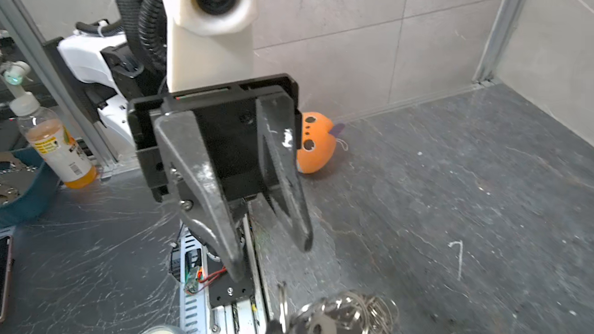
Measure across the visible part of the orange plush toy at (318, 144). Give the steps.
Actual size ≈ 10.5 cm
Opposite edges: (315, 171), (323, 116)
Apparent size = √((323 − 315)² + (171 − 116)²) = 56 px
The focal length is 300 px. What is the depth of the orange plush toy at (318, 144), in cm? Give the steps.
Distance = focal length × actual size / apparent size = 300 × 10.5 / 56 = 56.2 cm
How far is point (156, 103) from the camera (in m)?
0.17
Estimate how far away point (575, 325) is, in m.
0.41
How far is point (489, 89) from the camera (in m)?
0.79
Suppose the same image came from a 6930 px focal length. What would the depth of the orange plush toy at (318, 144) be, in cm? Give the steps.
Distance = focal length × actual size / apparent size = 6930 × 10.5 / 56 = 1299.4 cm
